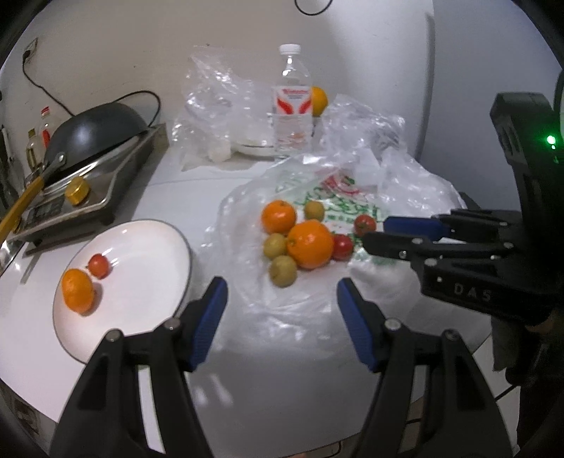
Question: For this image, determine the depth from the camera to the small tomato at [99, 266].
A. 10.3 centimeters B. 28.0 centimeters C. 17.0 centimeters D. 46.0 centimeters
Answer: C.

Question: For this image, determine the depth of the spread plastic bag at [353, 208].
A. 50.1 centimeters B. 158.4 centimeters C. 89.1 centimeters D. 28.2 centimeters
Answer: D.

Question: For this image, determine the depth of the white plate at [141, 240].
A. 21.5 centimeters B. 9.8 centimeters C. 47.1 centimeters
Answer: A.

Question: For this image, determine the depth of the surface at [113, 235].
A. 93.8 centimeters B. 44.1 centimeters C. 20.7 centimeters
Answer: C.

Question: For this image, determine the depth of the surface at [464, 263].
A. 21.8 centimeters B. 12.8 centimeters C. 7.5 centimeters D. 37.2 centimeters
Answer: C.

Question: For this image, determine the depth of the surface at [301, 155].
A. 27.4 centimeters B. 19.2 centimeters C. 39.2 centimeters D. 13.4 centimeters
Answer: A.

